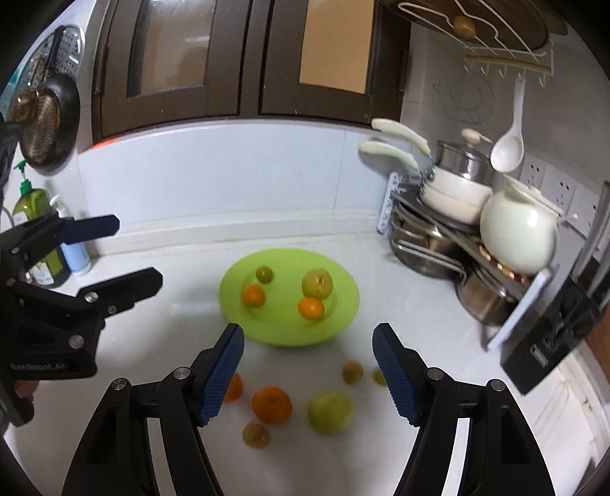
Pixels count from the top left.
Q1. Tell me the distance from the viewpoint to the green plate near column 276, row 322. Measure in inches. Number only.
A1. 13

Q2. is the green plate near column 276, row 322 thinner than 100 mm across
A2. no

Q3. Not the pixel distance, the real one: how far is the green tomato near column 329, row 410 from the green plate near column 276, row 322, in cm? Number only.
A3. 15

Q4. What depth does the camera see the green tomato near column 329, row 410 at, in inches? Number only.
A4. 8

